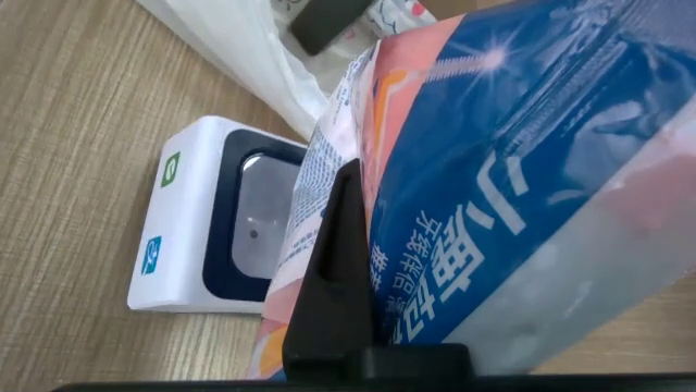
<question>distance the packet at pixel <511, 185> and the scanner at pixel <201, 233>
Use a full sentence.</question>
<answer>Between the packet at pixel <511, 185> and the scanner at pixel <201, 233>, the distance is 0.136 m.</answer>
<question>distance the surface at <200, 272> and the surface at <158, 149>
Use a full sentence.</question>
<answer>Between the surface at <200, 272> and the surface at <158, 149>, the distance is 0.094 m.</answer>
<question>distance the surface at <433, 46> and the surface at <475, 253>
Use a full sentence.</question>
<answer>Between the surface at <433, 46> and the surface at <475, 253>, the distance is 0.040 m.</answer>
